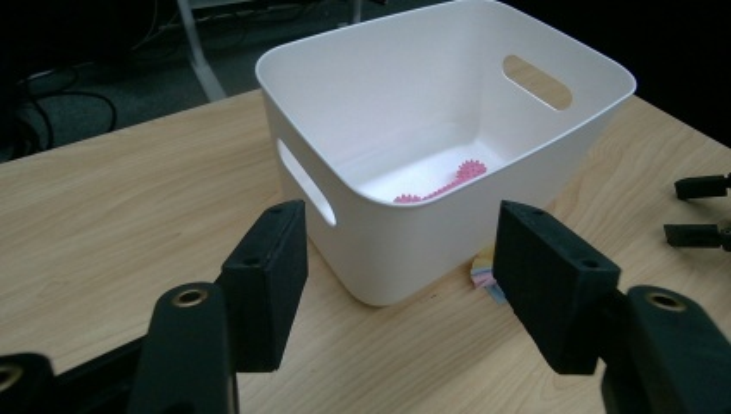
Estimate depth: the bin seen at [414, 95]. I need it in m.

0.406 m

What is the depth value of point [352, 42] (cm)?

32.3 cm

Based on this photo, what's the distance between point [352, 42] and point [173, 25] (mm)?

1915 mm

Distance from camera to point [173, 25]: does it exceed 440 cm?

no

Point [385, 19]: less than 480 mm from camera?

yes

